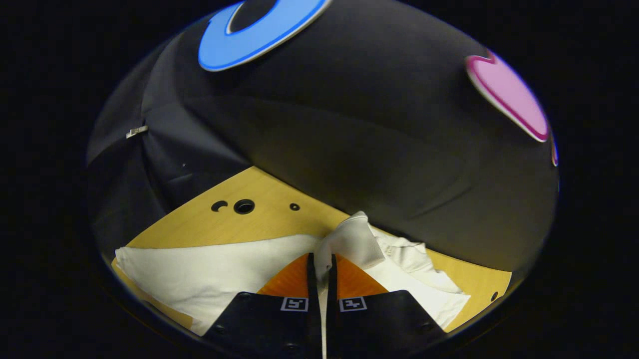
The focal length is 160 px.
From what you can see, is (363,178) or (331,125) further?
(363,178)

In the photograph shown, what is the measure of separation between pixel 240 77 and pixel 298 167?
22.8 centimetres

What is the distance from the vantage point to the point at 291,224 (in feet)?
1.096

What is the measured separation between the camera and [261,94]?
197 millimetres

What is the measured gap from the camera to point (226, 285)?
19.3cm

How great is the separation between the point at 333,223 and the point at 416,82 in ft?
1.053

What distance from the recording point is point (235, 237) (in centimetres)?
28.7

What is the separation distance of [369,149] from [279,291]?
0.183 m

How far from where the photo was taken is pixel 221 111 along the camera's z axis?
0.275 meters

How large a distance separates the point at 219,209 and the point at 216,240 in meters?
0.105

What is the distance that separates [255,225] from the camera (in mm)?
322

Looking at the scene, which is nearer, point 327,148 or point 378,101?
point 378,101

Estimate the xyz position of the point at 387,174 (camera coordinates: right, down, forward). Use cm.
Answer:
(8.8, -1.4, 19.7)

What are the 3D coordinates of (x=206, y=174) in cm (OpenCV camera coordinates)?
(-48.1, -4.4, 55.0)

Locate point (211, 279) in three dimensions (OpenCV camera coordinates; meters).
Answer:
(-0.208, 0.208, 0.195)

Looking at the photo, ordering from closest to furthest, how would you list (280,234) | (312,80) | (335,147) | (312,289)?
(312,289) → (312,80) → (335,147) → (280,234)

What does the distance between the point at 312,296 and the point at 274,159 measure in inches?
12.93

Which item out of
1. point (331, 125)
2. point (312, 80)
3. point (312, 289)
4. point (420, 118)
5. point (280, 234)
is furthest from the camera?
point (280, 234)

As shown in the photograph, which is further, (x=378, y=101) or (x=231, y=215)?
(x=231, y=215)

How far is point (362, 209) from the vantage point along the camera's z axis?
0.314 m

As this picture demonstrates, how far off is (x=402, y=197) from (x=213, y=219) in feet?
1.317

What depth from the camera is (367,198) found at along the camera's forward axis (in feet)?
0.882

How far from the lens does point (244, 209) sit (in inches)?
14.10
